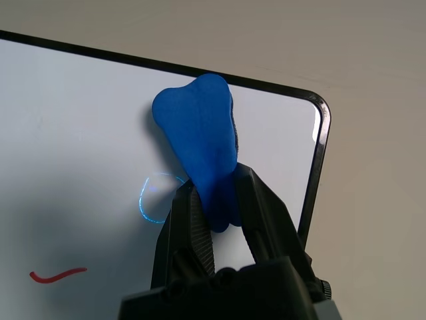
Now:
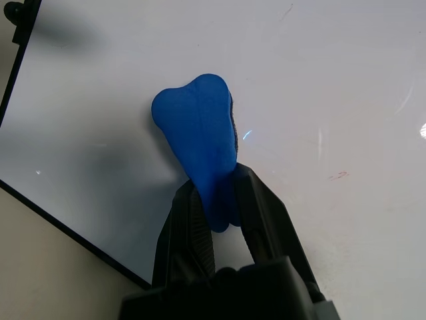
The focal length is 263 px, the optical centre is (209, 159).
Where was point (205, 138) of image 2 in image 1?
moved
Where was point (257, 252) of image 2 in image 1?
on the gripper
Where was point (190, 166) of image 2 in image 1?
moved
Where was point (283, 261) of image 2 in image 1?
on the gripper
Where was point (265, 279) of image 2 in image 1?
on the gripper
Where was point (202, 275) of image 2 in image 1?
on the gripper
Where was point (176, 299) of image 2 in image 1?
on the gripper
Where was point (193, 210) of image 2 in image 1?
on the gripper
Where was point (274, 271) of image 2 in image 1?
on the gripper
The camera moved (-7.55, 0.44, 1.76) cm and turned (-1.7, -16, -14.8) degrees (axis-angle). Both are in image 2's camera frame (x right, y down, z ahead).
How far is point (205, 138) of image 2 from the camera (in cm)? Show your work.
Match in image 1: it moved, so can't triangulate
Depth ≈ 12.3 cm
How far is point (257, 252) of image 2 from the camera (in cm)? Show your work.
Match in image 1: it moves with the camera, so can't triangulate
Depth ≈ 8.2 cm
